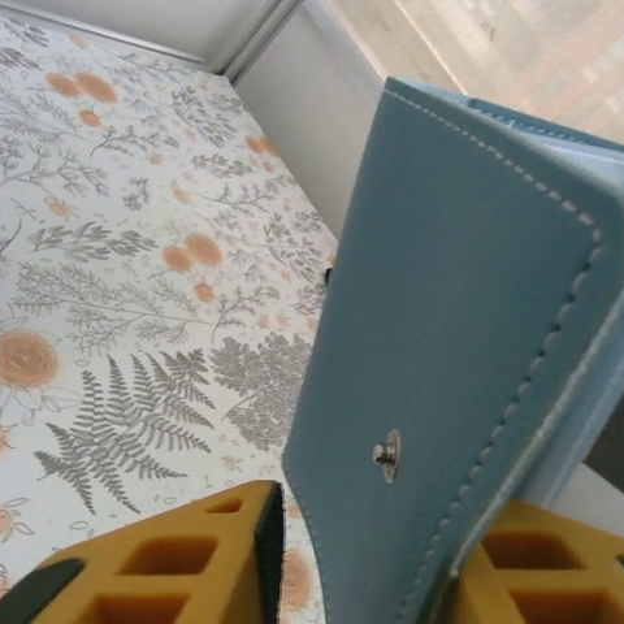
**From the fingertips, how far forward (along the gripper axis) is the floral cloth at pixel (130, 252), in cm? Leave out the unit.**
33.9

**left/right distance from the fingertips to the floral cloth
[cm] Leave out the unit. Count right as positive.**
-18.0

